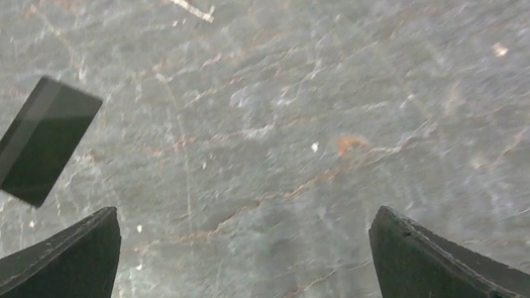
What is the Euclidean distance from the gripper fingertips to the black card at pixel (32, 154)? 0.209m
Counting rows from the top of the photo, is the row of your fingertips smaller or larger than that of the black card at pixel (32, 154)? larger
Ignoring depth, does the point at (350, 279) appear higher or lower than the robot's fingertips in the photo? lower
